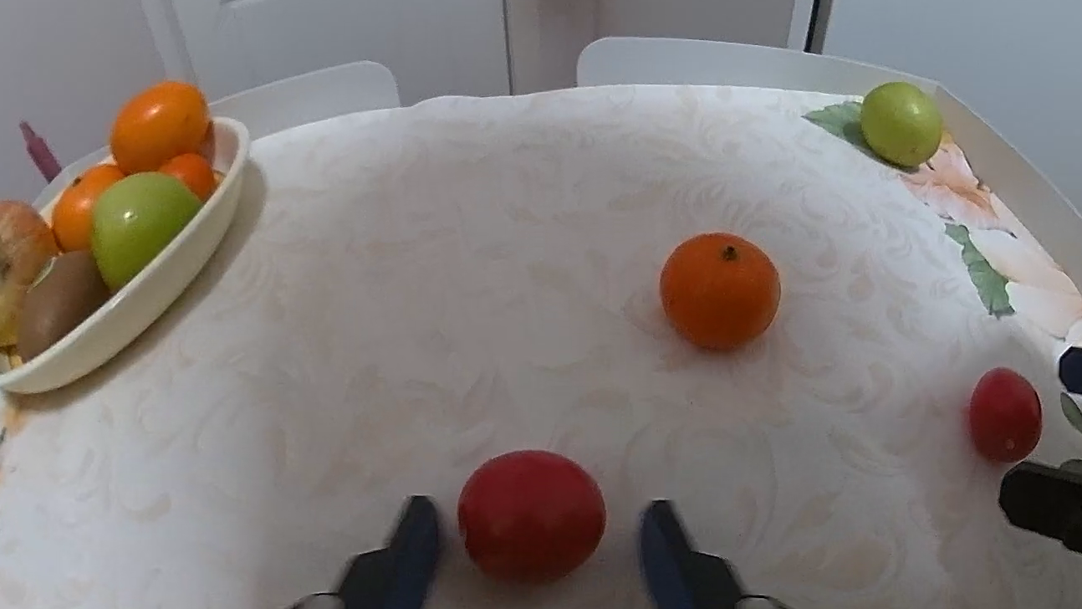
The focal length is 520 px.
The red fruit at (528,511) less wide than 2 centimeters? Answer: No
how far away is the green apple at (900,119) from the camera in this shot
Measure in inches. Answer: 8.0 inches
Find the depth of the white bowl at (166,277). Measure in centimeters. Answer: 15.4 centimeters
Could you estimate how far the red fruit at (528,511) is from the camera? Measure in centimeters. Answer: 10.1 centimeters
